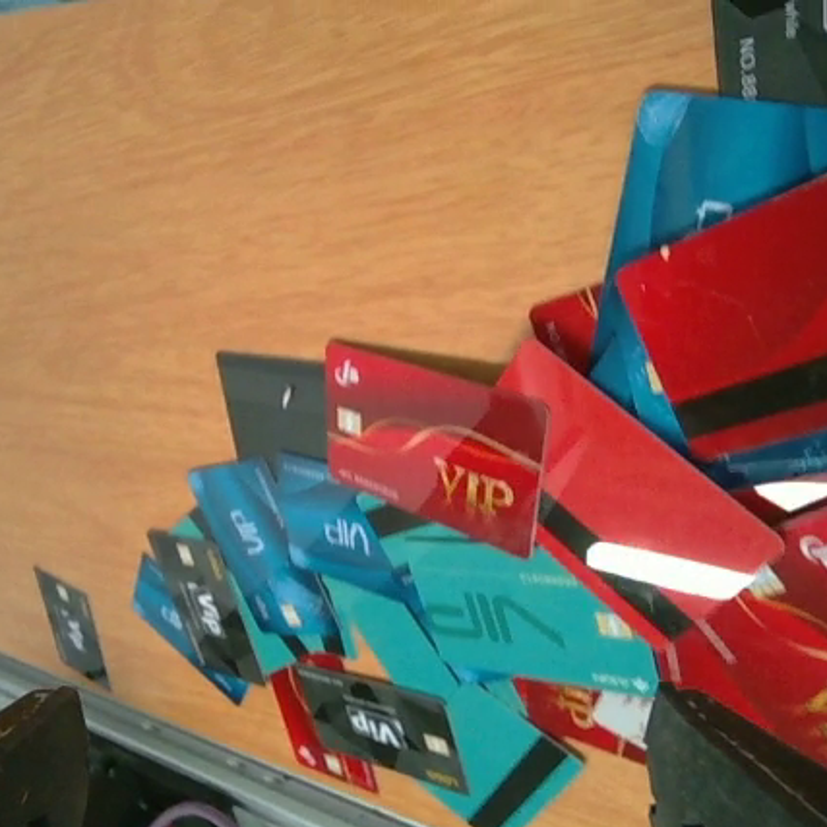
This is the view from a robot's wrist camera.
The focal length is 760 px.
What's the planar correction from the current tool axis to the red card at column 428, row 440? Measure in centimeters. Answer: The gripper should go 2.0 centimeters right and 3.1 centimeters down.
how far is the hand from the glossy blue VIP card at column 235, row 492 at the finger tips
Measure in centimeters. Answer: Around 24.0 centimeters, I'd say.
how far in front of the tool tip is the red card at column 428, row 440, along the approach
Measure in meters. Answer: Approx. 0.156 meters.
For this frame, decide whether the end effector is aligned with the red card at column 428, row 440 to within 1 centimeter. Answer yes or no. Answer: no
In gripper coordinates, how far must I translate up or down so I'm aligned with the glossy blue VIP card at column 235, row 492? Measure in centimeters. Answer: You'd move 8.4 centimeters down.
